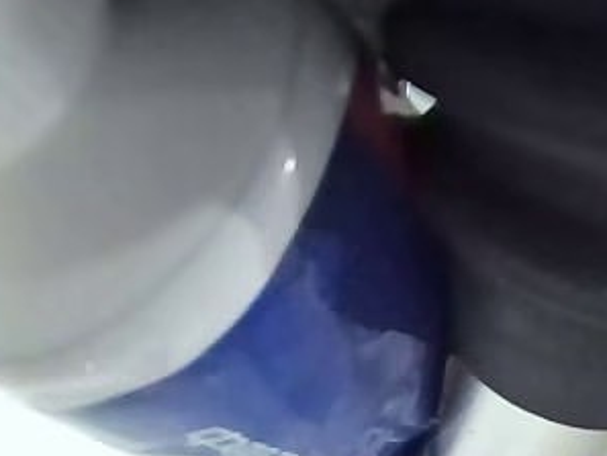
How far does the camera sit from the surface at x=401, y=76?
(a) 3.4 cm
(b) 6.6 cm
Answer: (b)
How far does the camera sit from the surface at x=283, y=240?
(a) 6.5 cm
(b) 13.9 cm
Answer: (a)
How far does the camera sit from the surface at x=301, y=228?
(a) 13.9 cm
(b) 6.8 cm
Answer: (b)
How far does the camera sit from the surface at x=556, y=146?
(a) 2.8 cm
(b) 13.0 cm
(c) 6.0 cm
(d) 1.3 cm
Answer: (c)
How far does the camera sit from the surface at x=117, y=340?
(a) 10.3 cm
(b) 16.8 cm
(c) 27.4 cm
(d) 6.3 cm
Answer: (d)
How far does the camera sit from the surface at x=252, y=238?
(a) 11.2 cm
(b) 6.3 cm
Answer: (b)
